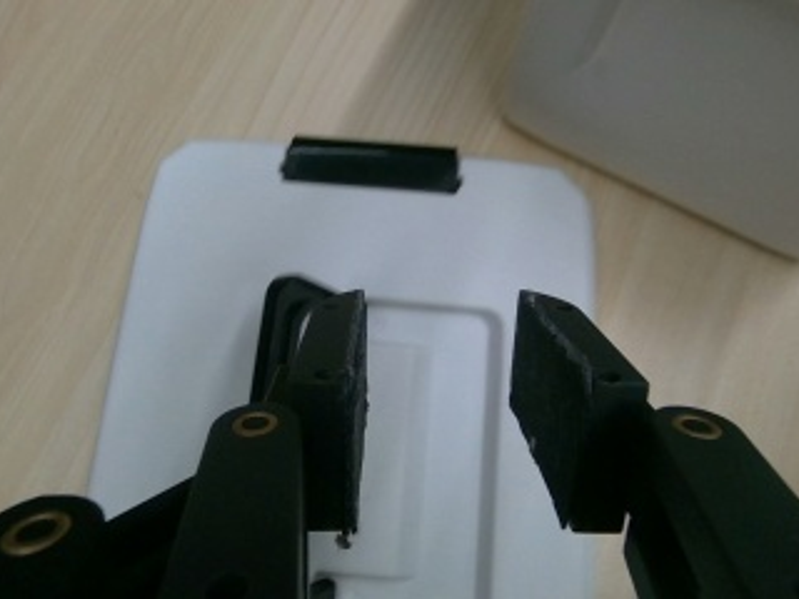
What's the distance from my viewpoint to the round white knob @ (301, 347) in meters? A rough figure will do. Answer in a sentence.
This image doesn't seem to have a round white knob in it.
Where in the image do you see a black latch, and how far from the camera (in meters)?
(373, 163), 0.21 m
